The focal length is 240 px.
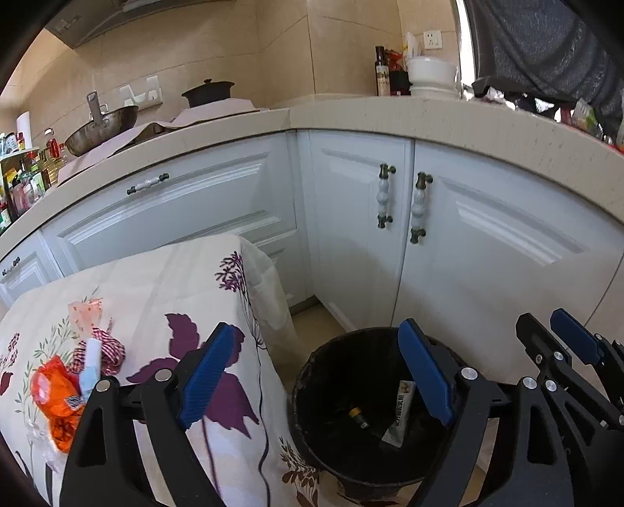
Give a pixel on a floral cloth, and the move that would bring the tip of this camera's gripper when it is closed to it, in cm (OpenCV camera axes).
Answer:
(163, 288), offset (-18.0, -0.3, 11.3)

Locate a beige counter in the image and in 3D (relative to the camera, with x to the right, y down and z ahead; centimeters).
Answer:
(429,113), at (14.8, -19.2, 24.1)

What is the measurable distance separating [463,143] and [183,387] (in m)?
0.33

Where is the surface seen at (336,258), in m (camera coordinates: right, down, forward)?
(0.061, -0.010, 0.690)

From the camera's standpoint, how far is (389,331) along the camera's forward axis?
15.40 inches

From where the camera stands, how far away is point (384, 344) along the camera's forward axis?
397 mm

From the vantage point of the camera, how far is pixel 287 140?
2.021ft

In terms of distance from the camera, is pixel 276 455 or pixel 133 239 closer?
pixel 276 455

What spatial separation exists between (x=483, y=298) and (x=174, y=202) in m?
0.70

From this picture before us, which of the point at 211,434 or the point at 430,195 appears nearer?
the point at 211,434

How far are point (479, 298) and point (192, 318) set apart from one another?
0.39m

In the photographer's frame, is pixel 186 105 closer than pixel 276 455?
No

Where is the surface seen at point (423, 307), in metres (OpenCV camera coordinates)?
(0.214, 0.091, 0.434)

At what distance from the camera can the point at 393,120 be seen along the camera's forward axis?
0.986 ft

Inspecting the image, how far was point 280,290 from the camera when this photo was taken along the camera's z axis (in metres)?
0.50

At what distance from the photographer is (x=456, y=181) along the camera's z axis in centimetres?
28.0

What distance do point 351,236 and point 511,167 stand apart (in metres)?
0.41

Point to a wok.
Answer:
[101, 129]

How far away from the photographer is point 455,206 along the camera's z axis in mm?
300

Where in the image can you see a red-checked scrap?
[105,351]

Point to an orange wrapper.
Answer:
(54, 397)

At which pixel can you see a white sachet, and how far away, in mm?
[397, 417], 357 mm

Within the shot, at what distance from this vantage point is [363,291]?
2.028 ft
